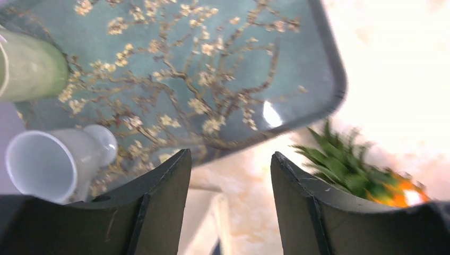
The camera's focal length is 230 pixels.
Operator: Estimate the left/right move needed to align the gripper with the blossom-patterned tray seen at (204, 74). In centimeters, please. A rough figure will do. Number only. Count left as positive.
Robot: 3
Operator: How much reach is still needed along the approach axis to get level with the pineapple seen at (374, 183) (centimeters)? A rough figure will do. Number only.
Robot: 4
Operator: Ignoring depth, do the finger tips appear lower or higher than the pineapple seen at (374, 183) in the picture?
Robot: higher
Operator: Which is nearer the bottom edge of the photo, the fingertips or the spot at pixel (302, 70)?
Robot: the fingertips
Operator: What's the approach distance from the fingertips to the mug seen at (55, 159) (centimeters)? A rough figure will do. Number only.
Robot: 6
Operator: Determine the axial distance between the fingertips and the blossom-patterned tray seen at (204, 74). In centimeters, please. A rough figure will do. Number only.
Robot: 17
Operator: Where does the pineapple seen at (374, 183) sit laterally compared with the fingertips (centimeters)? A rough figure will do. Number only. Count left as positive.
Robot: -16
